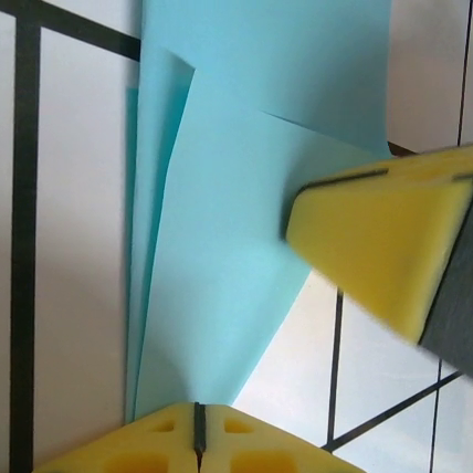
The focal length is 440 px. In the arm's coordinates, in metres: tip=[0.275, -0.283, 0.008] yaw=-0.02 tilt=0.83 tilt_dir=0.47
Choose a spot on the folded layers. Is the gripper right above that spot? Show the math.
Folded layers: pixel (228, 221)
Spot straight below the gripper: (186, 421)
Offset right in the image: about 0.013 m
Offset up in the image: about 0.044 m
Image right, in the arm's axes = (cos(yaw), sin(yaw)) = (cos(-0.02), sin(-0.02)) = (1.000, -0.020)
Image up, in the arm's axes = (-sin(yaw), cos(yaw)) = (0.020, 1.000)
Move = offset right * image right + offset up * image up = 0.013 * (1.000, -0.020) + 0.044 * (0.020, 1.000) = (0.014, 0.044) m
Goal = tip + move = (0.275, -0.283) + (0.014, 0.044) = (0.289, -0.239) m
Distance to move = sqrt(0.014^2 + 0.044^2) = 0.046 m
Lined up (within 0.02 m)? 0.046 >= 0.02, so no
